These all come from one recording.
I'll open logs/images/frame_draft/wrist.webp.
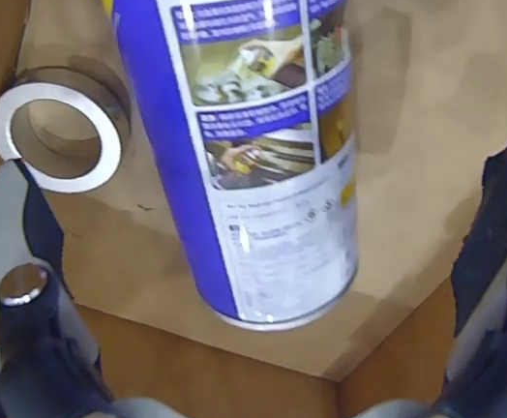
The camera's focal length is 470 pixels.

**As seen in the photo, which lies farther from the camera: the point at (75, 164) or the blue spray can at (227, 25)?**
the point at (75, 164)

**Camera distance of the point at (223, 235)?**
0.138 m

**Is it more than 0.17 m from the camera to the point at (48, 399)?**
nope

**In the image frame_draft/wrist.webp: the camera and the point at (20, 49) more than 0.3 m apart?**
nope

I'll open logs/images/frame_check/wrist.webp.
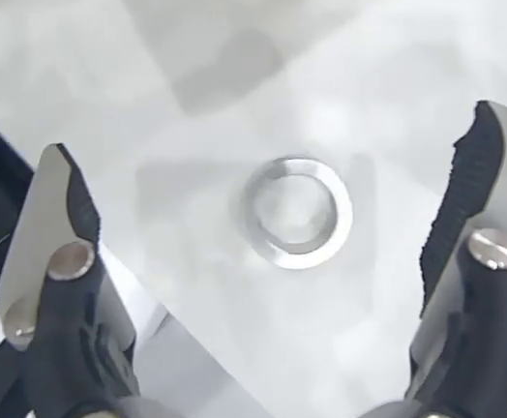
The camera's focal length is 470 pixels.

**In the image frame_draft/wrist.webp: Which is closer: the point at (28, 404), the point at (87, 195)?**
the point at (28, 404)

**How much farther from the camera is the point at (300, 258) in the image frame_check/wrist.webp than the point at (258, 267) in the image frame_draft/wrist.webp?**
0.079 m

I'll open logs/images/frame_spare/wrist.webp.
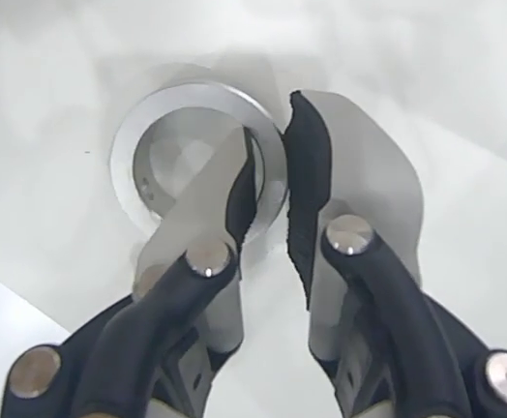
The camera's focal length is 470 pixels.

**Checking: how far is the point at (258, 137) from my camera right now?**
0.132 m

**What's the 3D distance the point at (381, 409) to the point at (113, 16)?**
0.118 m

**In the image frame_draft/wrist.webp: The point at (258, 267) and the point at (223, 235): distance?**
0.015 m

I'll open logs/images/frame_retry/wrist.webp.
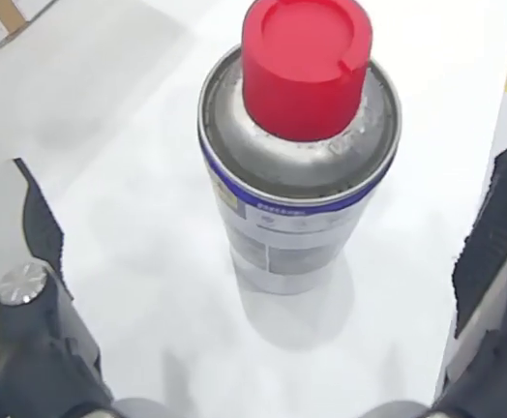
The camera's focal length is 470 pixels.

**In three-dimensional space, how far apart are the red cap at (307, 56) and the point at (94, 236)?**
0.225 m

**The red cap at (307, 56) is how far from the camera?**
0.108 m

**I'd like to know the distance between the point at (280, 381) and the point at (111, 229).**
0.134 m

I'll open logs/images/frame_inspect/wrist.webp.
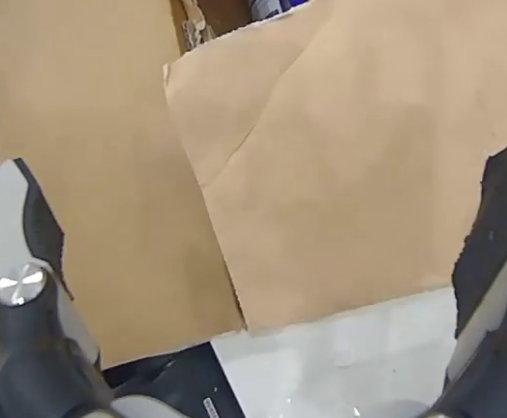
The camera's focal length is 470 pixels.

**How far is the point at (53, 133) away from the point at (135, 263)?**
0.091 m

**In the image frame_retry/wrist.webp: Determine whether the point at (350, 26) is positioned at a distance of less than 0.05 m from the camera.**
nope

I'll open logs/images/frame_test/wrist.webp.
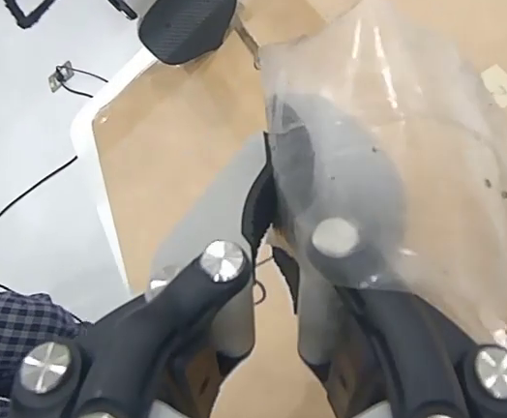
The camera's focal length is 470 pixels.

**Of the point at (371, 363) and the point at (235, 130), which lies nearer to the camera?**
the point at (371, 363)

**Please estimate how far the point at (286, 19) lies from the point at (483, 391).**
0.225 m

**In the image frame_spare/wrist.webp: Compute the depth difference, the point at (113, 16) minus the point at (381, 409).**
0.060 m

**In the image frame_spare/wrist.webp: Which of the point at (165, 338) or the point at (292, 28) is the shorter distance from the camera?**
the point at (165, 338)

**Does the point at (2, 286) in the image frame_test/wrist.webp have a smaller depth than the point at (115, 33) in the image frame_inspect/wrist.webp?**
nope

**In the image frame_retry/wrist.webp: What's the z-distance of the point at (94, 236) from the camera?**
0.296 m

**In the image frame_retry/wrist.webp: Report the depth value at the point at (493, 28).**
0.335 m

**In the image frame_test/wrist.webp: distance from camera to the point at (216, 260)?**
0.087 m

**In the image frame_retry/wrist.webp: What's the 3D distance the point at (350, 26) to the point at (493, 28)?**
0.296 m

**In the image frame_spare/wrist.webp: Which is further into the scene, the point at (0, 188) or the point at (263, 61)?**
the point at (0, 188)

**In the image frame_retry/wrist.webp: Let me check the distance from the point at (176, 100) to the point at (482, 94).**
0.221 m

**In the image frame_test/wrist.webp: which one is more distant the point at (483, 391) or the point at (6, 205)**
the point at (6, 205)

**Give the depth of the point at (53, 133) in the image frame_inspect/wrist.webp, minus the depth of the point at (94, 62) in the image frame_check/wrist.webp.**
0.046 m

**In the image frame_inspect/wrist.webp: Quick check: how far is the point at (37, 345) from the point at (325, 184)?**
0.137 m

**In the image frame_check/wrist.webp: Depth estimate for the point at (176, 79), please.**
0.211 m

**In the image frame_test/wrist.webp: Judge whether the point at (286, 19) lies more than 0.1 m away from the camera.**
yep

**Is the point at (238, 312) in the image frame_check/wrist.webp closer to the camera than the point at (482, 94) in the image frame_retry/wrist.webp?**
yep

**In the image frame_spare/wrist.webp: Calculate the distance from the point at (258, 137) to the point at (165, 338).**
0.068 m

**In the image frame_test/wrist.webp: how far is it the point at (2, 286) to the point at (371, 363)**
1.693 m

